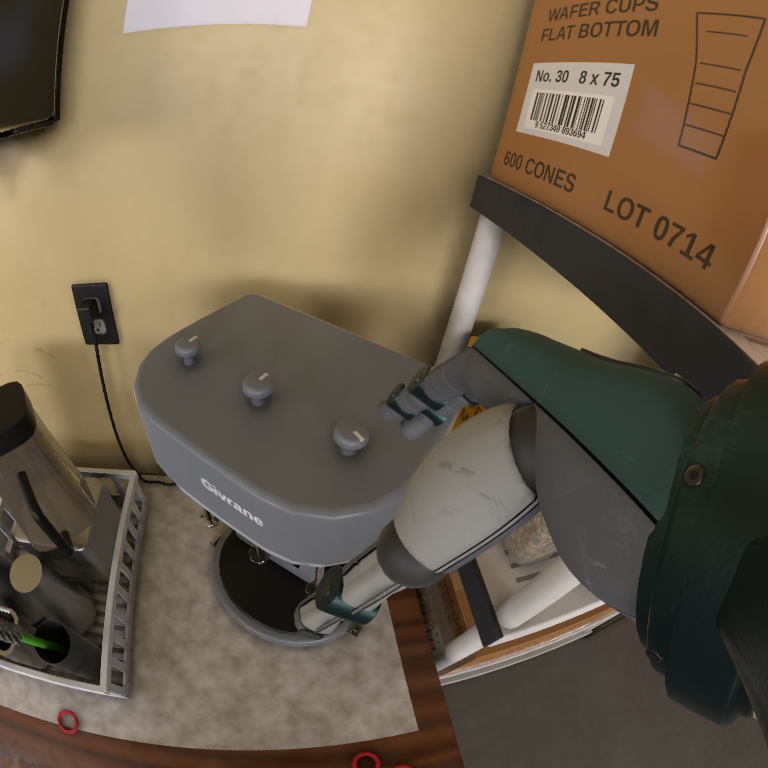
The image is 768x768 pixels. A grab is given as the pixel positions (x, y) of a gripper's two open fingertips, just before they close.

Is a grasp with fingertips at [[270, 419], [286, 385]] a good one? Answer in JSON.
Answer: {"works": false, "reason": "slips"}

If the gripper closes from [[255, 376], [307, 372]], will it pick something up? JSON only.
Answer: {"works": false, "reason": "misses"}

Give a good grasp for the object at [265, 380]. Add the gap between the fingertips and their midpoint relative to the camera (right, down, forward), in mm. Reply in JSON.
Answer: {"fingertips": [[231, 399], [286, 396]], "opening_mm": 47, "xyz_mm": [-105, 12, 314]}

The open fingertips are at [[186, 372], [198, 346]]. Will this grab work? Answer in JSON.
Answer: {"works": true}

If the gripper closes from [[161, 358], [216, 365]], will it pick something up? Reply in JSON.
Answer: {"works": true}

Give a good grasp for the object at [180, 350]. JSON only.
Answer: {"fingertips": [[166, 363], [213, 354]]}

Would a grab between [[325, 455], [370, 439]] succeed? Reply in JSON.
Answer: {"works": true}

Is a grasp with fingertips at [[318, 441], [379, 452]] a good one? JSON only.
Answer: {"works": true}

